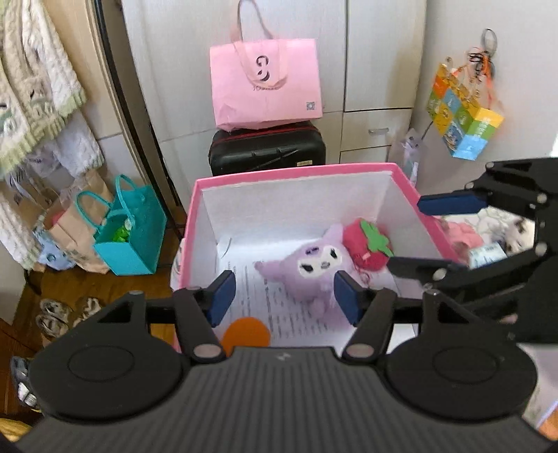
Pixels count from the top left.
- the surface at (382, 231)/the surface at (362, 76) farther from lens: The surface at (362, 76).
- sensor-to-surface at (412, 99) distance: 93 centimeters.
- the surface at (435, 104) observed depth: 71 centimeters.
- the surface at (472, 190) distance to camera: 15 centimeters.
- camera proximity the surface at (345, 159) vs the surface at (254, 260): The surface at (254, 260).
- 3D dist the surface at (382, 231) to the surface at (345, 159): 86 centimeters.
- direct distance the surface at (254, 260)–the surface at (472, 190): 23 centimeters.
